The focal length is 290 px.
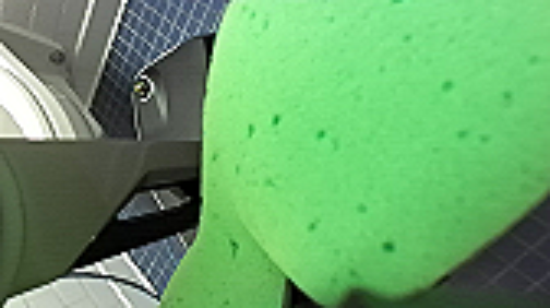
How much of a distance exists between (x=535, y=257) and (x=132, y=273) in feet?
3.95

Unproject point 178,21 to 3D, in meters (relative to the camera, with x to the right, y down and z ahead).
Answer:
(-0.293, -0.446, 0.940)

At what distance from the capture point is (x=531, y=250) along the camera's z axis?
1.862 feet

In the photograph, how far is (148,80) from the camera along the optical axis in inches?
24.12

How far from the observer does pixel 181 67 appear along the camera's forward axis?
58.1 centimetres

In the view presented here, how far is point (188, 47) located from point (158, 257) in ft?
2.62

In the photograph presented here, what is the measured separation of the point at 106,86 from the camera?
1141 mm

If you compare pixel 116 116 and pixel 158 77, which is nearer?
pixel 158 77

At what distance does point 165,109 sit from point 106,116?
702 millimetres

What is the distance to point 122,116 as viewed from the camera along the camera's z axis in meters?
1.11

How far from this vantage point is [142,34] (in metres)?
1.02

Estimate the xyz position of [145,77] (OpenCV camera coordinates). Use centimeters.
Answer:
(-26.3, -17.2, 61.7)

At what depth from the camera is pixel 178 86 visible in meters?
0.58

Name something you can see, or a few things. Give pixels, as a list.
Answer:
- sponge (378, 139)
- blue floor tiles (155, 50)

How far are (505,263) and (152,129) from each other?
79.7 centimetres

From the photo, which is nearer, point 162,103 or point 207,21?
point 162,103

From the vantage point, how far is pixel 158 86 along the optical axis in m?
0.61
